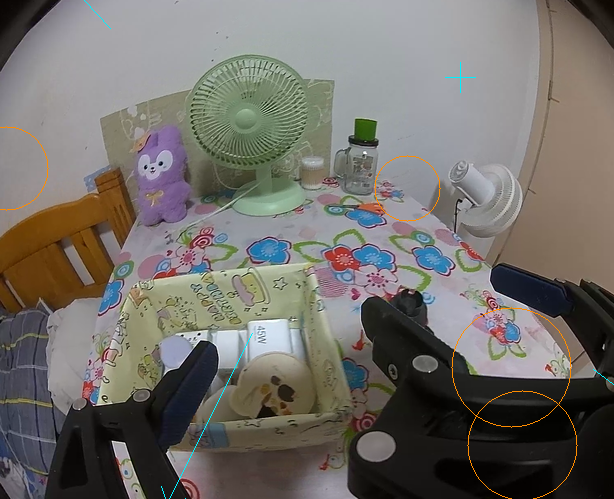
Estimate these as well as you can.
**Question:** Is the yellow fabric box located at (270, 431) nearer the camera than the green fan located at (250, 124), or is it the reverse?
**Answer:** yellow fabric box

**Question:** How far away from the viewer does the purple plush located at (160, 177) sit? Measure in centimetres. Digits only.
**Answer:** 45.9

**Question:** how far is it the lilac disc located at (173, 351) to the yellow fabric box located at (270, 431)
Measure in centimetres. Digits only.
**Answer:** 15.8

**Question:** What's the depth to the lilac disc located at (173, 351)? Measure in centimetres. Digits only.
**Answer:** 22.3

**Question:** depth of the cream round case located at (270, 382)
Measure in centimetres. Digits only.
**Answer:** 19.8

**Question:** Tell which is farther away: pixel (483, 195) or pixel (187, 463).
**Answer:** pixel (483, 195)

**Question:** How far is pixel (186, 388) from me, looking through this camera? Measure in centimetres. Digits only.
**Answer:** 7.6

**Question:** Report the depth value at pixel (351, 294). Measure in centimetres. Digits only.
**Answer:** 34.2

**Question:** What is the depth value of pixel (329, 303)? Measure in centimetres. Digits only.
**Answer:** 33.0

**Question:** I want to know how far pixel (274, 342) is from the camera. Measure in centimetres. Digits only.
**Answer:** 24.0

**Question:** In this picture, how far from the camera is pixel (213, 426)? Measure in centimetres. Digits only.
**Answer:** 11.9

